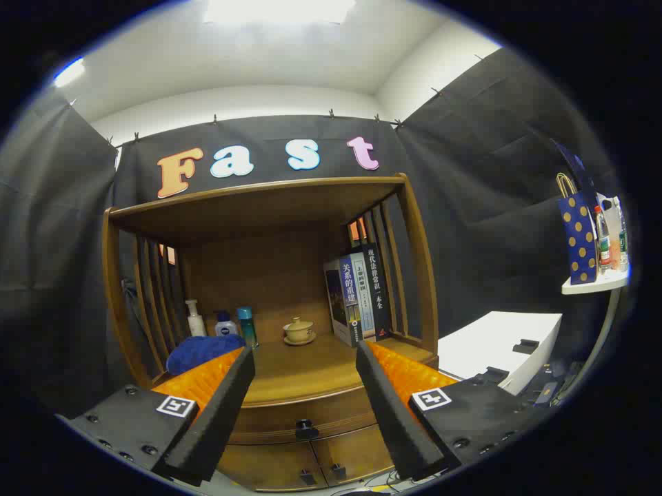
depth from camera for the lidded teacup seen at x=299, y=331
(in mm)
567

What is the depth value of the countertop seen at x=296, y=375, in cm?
38.5

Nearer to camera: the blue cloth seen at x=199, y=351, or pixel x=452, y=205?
blue cloth seen at x=199, y=351

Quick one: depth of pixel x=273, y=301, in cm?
66.2

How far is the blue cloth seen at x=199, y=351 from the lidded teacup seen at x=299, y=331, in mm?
271

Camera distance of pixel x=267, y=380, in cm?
36.4

